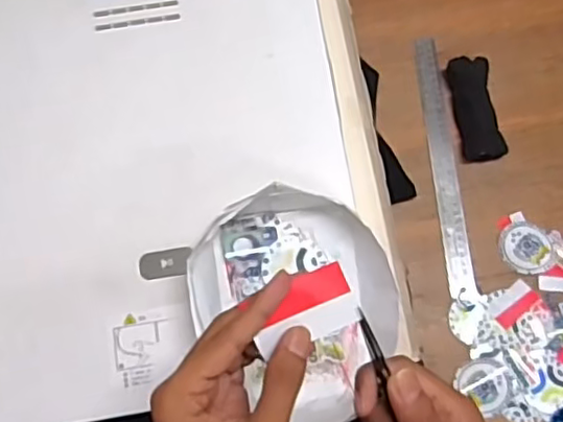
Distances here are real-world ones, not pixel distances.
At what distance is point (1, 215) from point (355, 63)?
0.359 meters

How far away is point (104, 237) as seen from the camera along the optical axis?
587 mm

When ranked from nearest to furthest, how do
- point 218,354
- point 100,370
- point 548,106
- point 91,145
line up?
point 218,354, point 100,370, point 91,145, point 548,106

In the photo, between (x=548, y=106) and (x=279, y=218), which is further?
(x=548, y=106)

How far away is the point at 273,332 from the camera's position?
0.381 meters

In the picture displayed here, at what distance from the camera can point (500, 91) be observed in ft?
2.622

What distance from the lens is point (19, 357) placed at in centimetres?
56.1

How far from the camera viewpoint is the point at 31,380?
21.84 inches

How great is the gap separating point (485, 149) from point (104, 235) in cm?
43.1

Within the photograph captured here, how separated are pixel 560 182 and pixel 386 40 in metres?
0.275

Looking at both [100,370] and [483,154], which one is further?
[483,154]

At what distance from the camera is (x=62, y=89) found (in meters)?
0.629

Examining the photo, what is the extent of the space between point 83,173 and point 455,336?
0.431 metres

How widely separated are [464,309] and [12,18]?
56.2 centimetres

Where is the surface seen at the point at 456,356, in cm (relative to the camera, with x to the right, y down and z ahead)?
(19.3, 16.0, 72.1)

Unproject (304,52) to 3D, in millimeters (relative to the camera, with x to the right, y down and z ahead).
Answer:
(22, -151, 626)

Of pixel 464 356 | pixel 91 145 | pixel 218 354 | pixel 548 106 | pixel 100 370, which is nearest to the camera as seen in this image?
pixel 218 354

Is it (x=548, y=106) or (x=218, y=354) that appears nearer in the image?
(x=218, y=354)

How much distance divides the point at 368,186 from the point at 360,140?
0.044 metres

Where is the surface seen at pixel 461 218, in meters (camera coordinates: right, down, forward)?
(0.209, 0.009, 0.762)

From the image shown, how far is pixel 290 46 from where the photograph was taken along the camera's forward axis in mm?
627

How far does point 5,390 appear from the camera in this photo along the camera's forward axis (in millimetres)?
553

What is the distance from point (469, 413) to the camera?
15.15 inches
